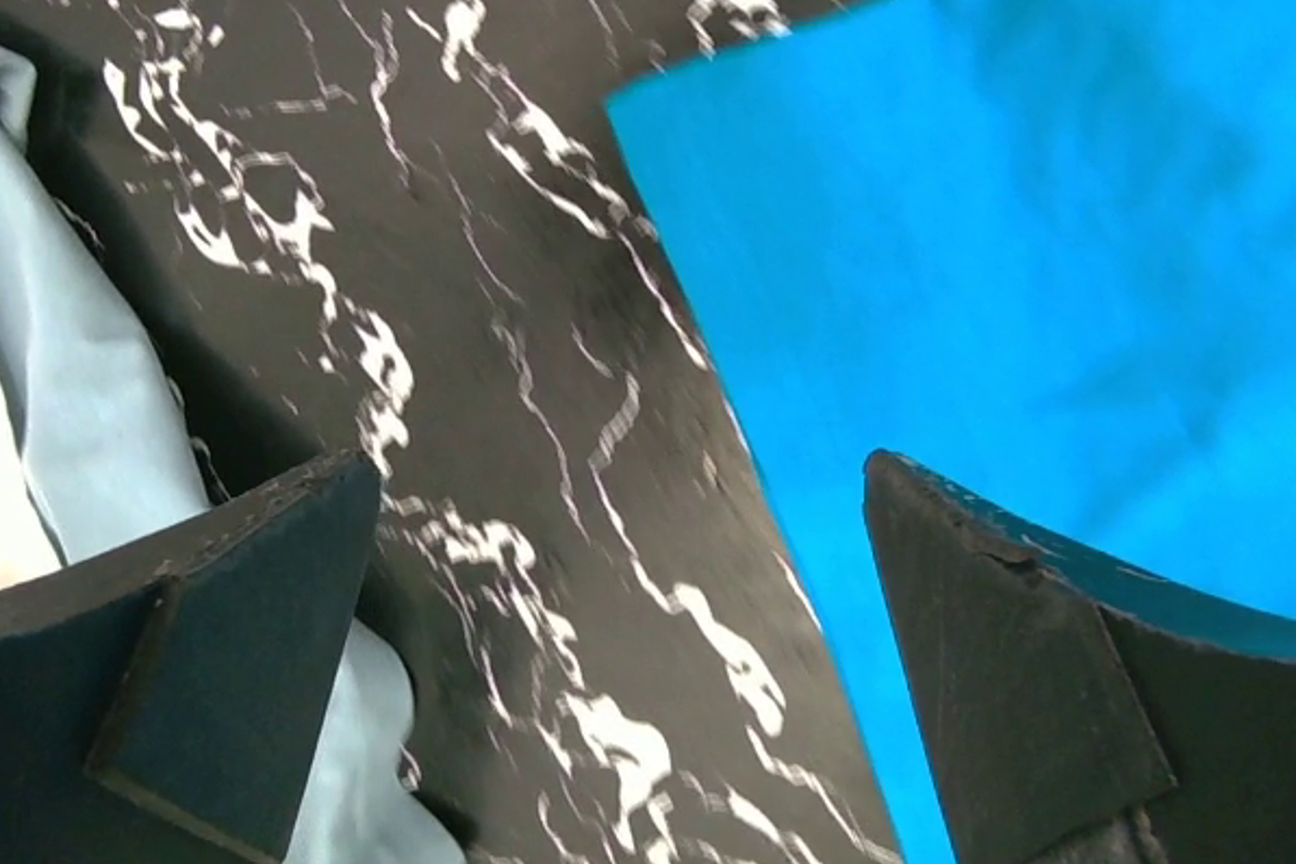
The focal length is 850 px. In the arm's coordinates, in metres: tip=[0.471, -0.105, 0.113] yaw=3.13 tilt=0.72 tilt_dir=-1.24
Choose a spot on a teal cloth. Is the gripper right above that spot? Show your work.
Teal cloth: at (988, 222)
Where the gripper would land: (719, 367)
Offset right in the image ≈ 0.067 m
Offset up in the image ≈ 0.042 m
Image right, in the arm's axes = (cos(yaw), sin(yaw)) = (cos(3.13), sin(3.13)) = (-1.000, 0.012)
Image up, in the arm's axes = (-sin(yaw), cos(yaw)) = (-0.012, -1.000)
Move = offset right × image right + offset up × image up = 0.067 × (-1.000, 0.012) + 0.042 × (-0.012, -1.000) = (-0.068, -0.041) m
Target = tip + move = (0.471, -0.105) + (-0.068, -0.041) = (0.403, -0.146) m
Length of the move = √((-0.068)² + (-0.041)²) = 0.079 m
Lined up (within 0.02 m)? 0.079 ≥ 0.02, so no
